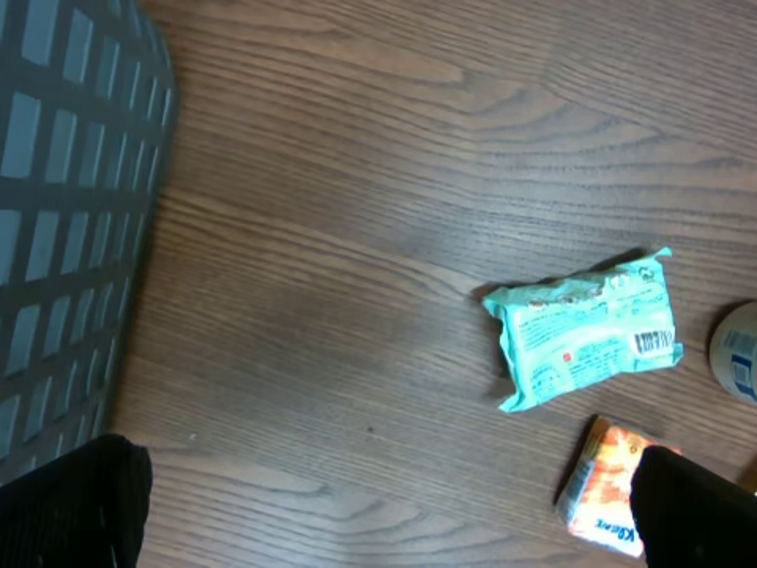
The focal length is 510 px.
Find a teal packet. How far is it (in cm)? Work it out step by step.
Location: (589, 324)
Edge pixels: (504, 351), (671, 310)
Size in the image = √((671 − 504)² + (351 − 310)²) = 172 px
Physical size ≈ 10.9 cm
Distance from the camera = focal length × physical size ÷ size in the image = 510 × 10.9 ÷ 172 = 32.3 cm
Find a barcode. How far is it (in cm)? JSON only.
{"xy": [740, 341], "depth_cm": 30.7}
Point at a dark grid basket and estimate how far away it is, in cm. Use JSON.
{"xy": [32, 95], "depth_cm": 15.9}
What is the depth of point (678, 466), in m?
0.083
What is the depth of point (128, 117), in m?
0.232
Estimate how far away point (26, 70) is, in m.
0.154
